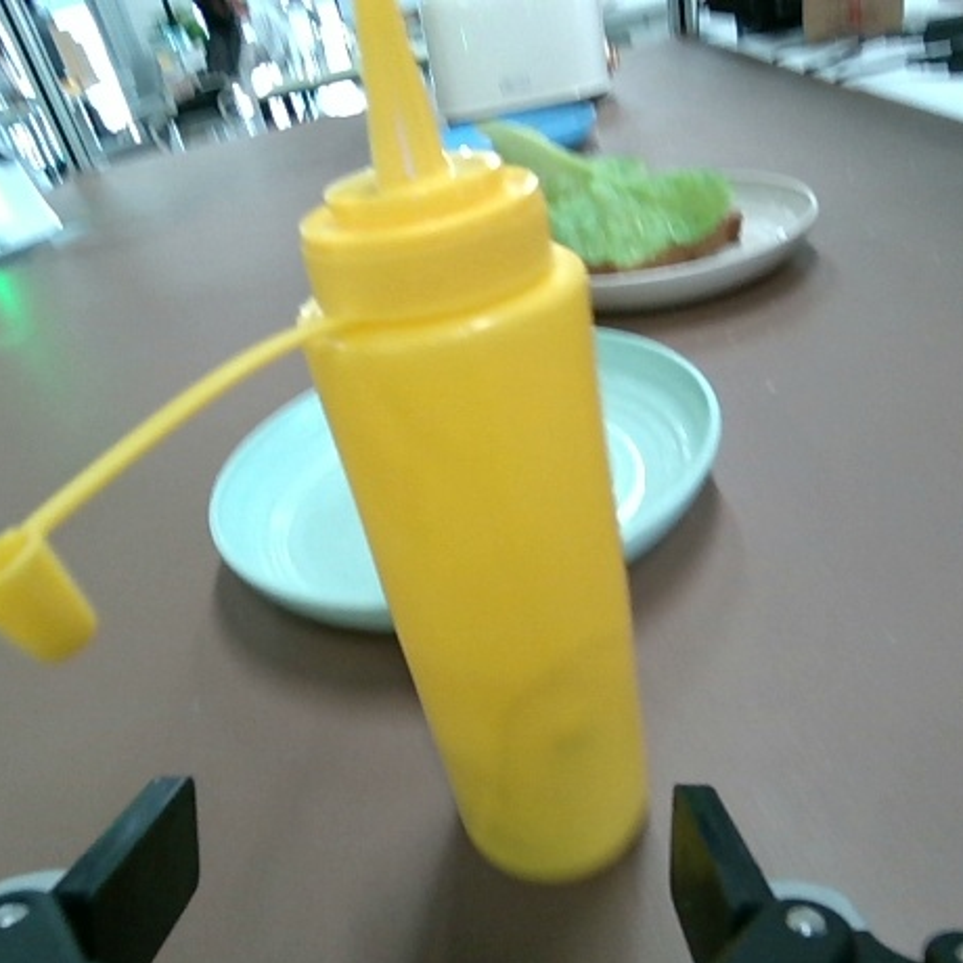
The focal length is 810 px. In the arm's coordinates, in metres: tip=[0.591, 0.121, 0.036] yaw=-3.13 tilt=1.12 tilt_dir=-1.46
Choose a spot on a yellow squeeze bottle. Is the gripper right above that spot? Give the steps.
Yellow squeeze bottle: at (476, 511)
Going straight down, the gripper lands at: (484, 908)
Offset right in the image ≈ 0.022 m
Offset up in the image ≈ 0.000 m
Image right, in the arm's axes = (cos(yaw), sin(yaw)) = (cos(-3.13), sin(-3.13)) = (-1.000, -0.012)
Image up, in the arm's axes = (-sin(yaw), cos(yaw)) = (0.012, -1.000)
Move = offset right · image right + offset up · image up = 0.022 · (-1.000, -0.012) + 0.000 · (0.012, -1.000) = (-0.022, 0.000) m
Goal = tip + move = (0.591, 0.121) + (-0.022, 0.000) = (0.569, 0.121) m
Distance to move = √((-0.022)² + 0.000²) = 0.022 m
Lined up (within 0.02 m)? 0.022 ≥ 0.02, so no
